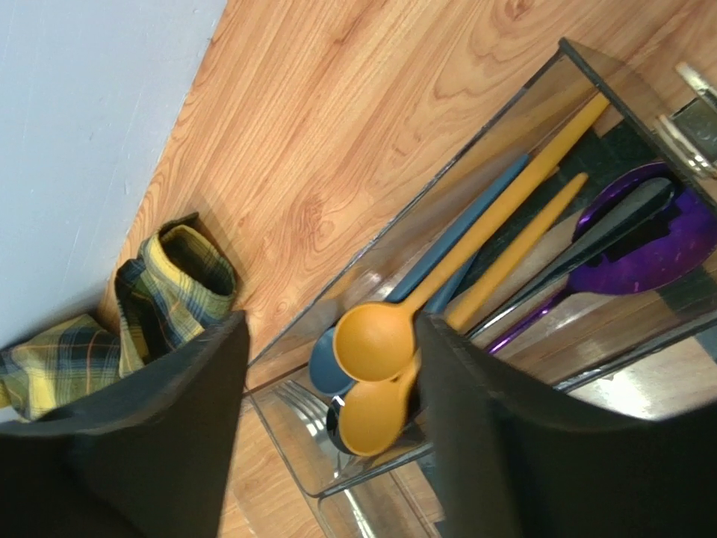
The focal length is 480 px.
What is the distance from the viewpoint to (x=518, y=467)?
0.07 meters

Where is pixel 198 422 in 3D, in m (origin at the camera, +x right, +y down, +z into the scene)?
(-0.032, 0.031, 0.095)

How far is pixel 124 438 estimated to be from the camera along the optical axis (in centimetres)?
6.3

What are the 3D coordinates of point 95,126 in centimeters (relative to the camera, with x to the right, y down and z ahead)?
(-18.2, -9.9, 32.1)

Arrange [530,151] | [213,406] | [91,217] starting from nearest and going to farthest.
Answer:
1. [213,406]
2. [530,151]
3. [91,217]

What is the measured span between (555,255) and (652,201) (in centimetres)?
4.5

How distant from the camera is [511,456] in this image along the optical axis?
7.0 centimetres

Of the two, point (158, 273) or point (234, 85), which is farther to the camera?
point (158, 273)

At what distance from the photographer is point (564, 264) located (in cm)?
19.9

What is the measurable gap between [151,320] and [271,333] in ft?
0.54

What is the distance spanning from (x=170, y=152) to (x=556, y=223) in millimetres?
300

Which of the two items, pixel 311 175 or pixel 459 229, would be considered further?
pixel 311 175

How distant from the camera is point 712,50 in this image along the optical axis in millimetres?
161

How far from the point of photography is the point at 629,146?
181 mm

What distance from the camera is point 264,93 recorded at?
0.970ft

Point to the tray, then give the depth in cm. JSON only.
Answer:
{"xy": [579, 58], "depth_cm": 12.4}

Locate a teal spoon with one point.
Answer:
(323, 361)

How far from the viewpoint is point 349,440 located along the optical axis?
0.25m

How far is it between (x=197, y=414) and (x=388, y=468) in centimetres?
14.2
